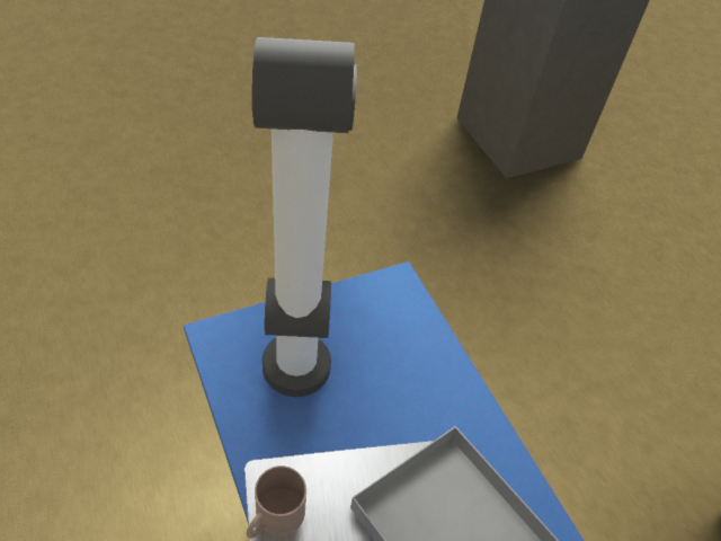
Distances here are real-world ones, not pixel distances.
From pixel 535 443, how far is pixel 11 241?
2.072 metres

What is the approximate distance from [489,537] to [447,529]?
7.1 cm

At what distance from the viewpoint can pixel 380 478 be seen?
119.3 cm

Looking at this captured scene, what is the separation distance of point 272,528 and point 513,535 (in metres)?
0.410

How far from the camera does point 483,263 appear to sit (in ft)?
9.110

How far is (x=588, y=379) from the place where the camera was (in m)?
2.461

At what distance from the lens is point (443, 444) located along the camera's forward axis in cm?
129.4

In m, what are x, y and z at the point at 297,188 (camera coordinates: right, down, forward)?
(-0.082, -0.107, 0.906)

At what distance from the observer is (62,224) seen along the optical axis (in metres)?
2.715

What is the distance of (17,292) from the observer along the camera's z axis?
2.481 metres

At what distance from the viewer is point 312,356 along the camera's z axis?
51.26 inches

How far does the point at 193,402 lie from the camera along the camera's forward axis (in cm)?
225.7

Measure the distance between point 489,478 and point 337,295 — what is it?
49.5cm

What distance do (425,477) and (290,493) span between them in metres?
0.243

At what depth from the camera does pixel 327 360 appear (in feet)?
4.451

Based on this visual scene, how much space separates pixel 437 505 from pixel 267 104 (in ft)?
2.560

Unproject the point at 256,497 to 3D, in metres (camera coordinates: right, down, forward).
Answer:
(-0.168, 0.365, 1.107)

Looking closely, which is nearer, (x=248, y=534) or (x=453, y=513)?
(x=248, y=534)

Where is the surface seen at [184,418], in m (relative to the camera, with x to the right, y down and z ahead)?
(-0.571, 0.480, 2.217)
